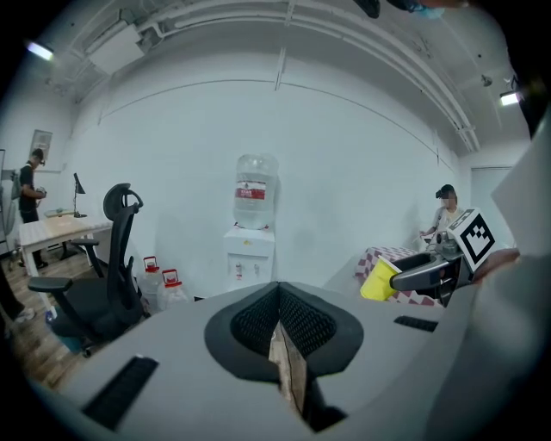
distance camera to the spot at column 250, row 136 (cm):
88
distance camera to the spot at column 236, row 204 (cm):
75
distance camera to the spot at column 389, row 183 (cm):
102
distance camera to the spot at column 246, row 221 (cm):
77
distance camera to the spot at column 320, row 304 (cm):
6
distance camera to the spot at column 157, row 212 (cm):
88
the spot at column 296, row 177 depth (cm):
95
